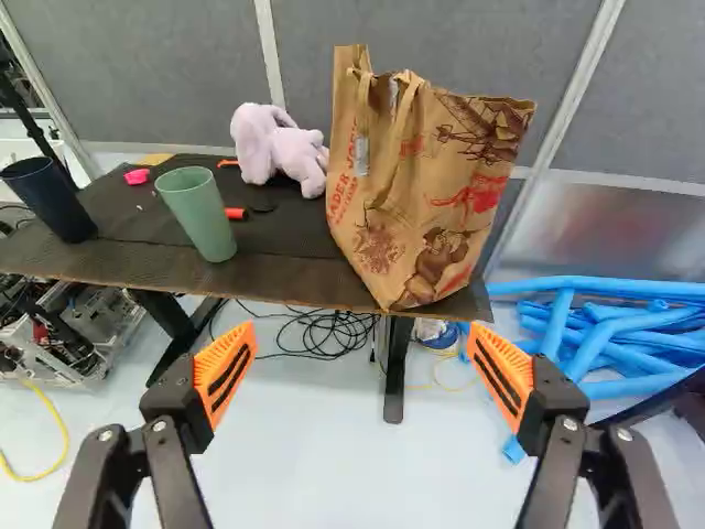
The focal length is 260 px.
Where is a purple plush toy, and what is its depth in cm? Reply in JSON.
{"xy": [279, 150], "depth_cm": 68.3}
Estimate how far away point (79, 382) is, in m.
0.858
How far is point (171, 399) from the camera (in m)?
0.112
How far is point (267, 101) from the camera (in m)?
0.824
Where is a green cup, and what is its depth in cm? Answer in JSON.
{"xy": [198, 215], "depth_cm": 45.6}
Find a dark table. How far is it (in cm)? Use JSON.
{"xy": [277, 269], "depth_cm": 53.0}
